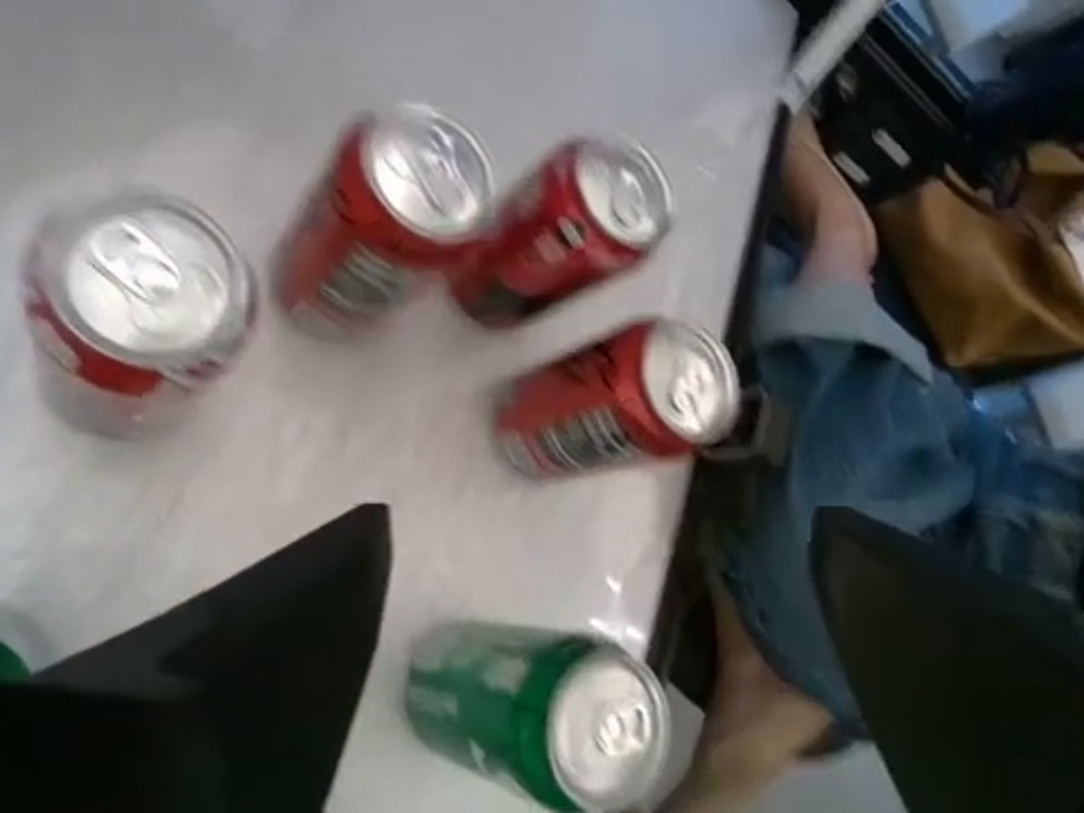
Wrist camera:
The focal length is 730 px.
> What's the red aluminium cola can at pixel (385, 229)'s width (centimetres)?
Around 6 cm, I'd say.
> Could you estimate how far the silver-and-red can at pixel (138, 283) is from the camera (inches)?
I'd estimate 8 in.
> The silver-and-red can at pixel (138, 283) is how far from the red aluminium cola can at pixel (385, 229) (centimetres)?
My estimate is 9 cm.
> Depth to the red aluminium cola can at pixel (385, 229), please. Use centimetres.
The red aluminium cola can at pixel (385, 229) sits about 26 cm away.
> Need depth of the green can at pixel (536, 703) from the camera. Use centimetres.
I'd say 27 cm.
